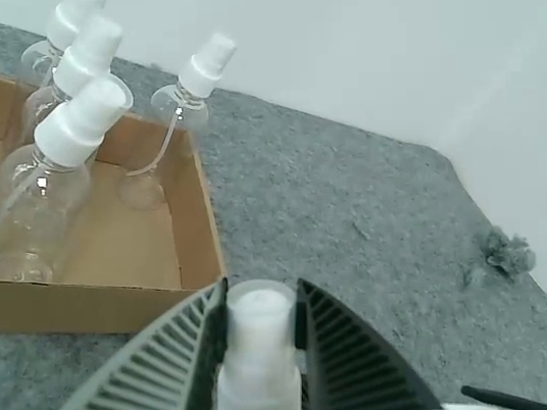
**Which one is less deep in the scene, point 537,296 or point 329,267? Format: JSON**
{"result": "point 329,267"}

**Which one is less deep in the scene, point 157,282 or point 537,341? Format: JSON**
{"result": "point 157,282"}

**Which one is less deep in the scene, point 423,169 or point 157,70? Format: JSON**
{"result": "point 157,70"}

**Point 408,216 is how far from the camera (centimeters)? Format: JSON**
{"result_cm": 58.9}

